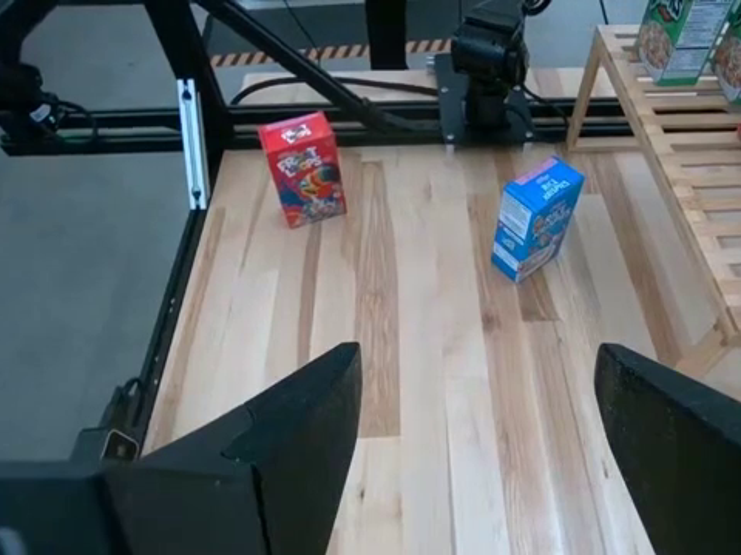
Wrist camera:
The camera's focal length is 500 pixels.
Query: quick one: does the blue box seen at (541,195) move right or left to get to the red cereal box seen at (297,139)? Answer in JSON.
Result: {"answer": "left"}
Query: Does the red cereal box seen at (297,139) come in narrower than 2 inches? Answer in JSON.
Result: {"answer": false}
